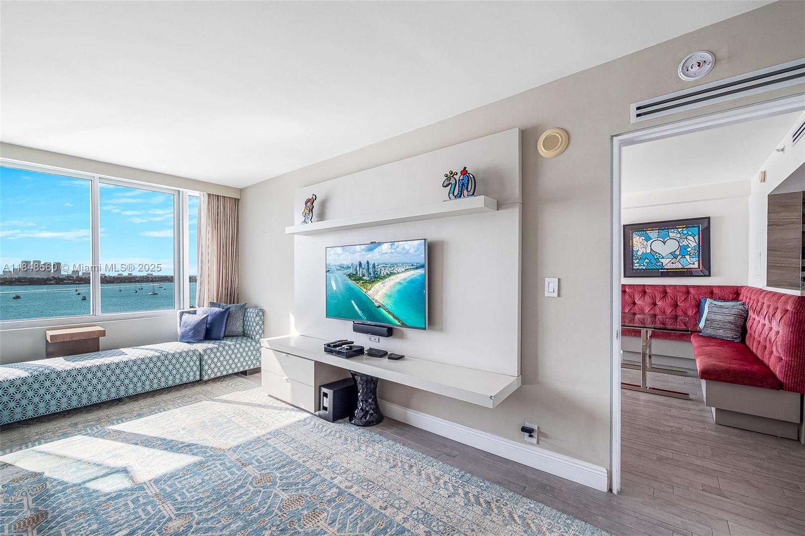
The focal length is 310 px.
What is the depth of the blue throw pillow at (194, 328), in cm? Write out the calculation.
Edge pixels: (178, 328), (206, 328)
Actual span ≈ 33.2 cm
Apparent span = 206 - 178 = 28 px
Distance = focal length · actual span / apparent span = 310 · 33.2 / 28 = 367.6 cm
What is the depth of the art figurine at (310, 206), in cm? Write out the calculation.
Edge pixels: (312, 193), (307, 223)
Actual span ≈ 30.8 cm
Apparent span = √((312 - 307)² + (223 - 193)²) = 30 px
Distance = focal length · actual span / apparent span = 310 · 30.8 / 30 = 318.3 cm
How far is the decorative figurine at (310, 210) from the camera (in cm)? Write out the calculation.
Edge pixels: (312, 193), (307, 223)
Actual span ≈ 30.9 cm
Apparent span = √((312 - 307)² + (223 - 193)²) = 30 px
Distance = focal length · actual span / apparent span = 310 · 30.9 / 30 = 319.3 cm
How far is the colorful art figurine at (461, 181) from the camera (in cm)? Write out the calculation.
Edge pixels: (441, 184), (476, 184)
Actual span ≈ 23.5 cm
Apparent span = 476 - 441 = 35 px
Distance = focal length · actual span / apparent span = 310 · 23.5 / 35 = 208.1 cm
